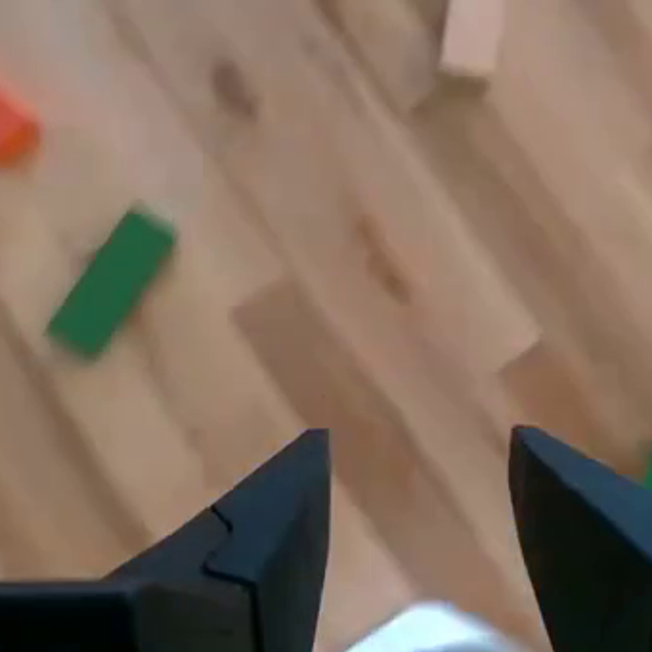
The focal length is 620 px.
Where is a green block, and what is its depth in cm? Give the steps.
Location: (102, 299)
Endpoints: (69, 347), (158, 218)
Apparent size = sqrt((158 - 69)^2 + (347 - 218)^2) = 157 px
Real size ≈ 7.6 cm
Distance from the camera = focal length * real size / apparent size = 620 * 7.6 / 157 = 30.0 cm
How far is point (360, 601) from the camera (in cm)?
30.6
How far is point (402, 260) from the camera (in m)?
0.333
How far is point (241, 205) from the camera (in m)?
0.327
